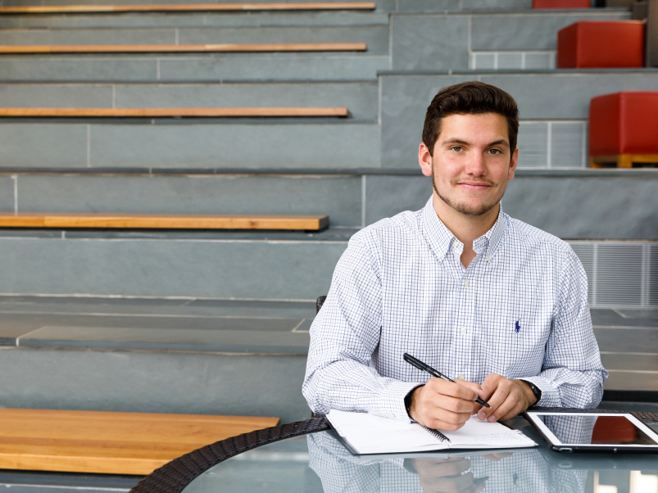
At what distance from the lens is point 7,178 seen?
2.81 meters

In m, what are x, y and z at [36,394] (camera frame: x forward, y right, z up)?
(1.89, -0.77, -0.39)

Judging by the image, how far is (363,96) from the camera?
3.47 metres

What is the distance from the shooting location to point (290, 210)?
2781 mm

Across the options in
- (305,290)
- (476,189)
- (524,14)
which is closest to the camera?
(476,189)

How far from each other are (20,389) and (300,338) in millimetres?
751

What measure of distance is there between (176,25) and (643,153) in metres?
2.88

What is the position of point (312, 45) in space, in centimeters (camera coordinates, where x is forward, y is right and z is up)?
(392, -9, 111)

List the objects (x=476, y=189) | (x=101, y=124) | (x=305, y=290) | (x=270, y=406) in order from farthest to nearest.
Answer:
1. (x=101, y=124)
2. (x=305, y=290)
3. (x=270, y=406)
4. (x=476, y=189)

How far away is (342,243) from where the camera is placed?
2.41 meters

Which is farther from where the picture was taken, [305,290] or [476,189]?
[305,290]

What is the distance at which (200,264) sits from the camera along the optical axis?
8.10 feet

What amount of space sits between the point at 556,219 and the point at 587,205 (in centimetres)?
11

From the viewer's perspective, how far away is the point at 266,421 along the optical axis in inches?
69.1

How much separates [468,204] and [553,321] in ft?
0.92

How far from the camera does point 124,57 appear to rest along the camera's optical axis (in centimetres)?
391

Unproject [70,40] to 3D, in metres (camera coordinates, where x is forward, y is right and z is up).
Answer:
(4.25, -1.54, 1.23)

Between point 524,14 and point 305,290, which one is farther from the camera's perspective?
point 524,14

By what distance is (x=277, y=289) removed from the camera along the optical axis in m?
2.47

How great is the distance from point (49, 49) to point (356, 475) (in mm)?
3752

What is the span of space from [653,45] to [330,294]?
3.07 m

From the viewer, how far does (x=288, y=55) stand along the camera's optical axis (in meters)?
3.87

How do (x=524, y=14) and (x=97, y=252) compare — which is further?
(x=524, y=14)
